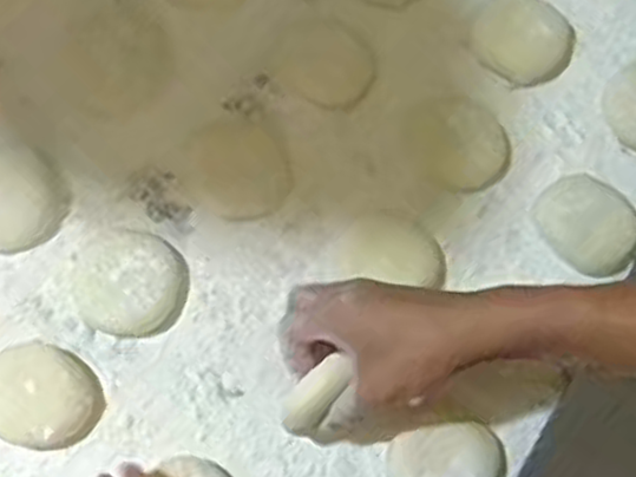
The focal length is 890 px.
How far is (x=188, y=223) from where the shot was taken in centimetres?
58.6

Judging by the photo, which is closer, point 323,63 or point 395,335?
point 395,335

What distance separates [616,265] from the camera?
0.586 metres

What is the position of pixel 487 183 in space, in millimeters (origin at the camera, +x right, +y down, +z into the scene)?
(115, -37, 606)

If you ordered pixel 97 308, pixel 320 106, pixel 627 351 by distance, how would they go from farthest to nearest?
pixel 320 106 → pixel 97 308 → pixel 627 351

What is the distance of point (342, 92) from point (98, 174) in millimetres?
174

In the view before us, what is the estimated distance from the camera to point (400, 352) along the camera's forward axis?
47.2cm

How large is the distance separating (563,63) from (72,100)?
33.9 cm

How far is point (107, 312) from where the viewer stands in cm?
55.0

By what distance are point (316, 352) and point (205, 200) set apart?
144 millimetres

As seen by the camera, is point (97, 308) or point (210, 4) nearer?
point (97, 308)

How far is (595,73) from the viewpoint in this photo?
62.9 centimetres

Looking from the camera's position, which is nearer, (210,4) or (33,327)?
(33,327)

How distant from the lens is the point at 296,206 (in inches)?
23.36

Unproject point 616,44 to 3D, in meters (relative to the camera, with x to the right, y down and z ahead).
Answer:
(0.213, -0.139, 0.638)

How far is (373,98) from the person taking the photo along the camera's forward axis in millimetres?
618

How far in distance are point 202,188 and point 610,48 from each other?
0.306 metres

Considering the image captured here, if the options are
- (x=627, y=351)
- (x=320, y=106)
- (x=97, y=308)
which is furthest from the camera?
(x=320, y=106)

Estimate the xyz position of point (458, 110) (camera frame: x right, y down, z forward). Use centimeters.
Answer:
(9.6, -8.8, 61.3)

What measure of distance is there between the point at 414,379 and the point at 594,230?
18.9 centimetres

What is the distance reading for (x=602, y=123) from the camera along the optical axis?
0.620m

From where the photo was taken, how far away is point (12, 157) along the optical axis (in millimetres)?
587

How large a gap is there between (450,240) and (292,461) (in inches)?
6.93
